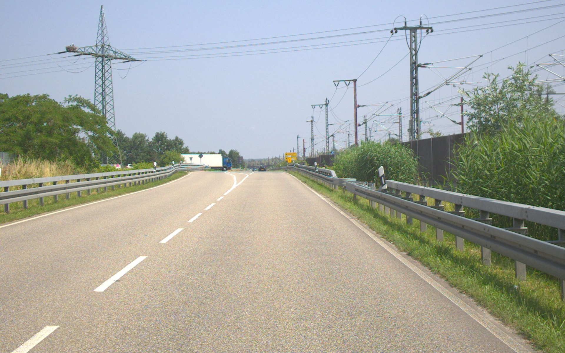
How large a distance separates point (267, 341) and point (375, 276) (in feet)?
15.8

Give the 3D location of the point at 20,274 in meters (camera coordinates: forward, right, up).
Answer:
(12.84, -3.32, -1.29)

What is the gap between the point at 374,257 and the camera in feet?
50.9

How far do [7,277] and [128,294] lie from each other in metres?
2.29

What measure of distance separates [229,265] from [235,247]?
108 inches

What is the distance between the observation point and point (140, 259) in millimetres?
15017

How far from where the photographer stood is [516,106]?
70.3 feet

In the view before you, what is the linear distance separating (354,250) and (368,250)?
0.23 m

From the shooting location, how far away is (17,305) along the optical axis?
33.8 feet

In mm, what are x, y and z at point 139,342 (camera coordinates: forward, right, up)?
(8304, -1164, -1391)

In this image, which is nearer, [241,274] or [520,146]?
[241,274]

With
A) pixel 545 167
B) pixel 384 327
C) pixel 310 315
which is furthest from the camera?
pixel 545 167

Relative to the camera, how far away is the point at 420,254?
15.4 meters

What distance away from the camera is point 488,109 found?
69.9 feet

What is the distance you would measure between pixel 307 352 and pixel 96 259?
7.63 m

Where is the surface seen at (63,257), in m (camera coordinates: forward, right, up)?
(15.20, -3.28, -1.26)

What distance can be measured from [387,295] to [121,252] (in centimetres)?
605

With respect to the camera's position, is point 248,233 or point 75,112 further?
point 75,112

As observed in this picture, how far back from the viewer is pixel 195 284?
12022 mm

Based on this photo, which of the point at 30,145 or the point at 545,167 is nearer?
the point at 545,167

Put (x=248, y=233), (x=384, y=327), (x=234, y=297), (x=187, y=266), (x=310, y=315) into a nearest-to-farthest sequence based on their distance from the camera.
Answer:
(x=384, y=327) → (x=310, y=315) → (x=234, y=297) → (x=187, y=266) → (x=248, y=233)

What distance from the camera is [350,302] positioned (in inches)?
423

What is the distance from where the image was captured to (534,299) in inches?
420
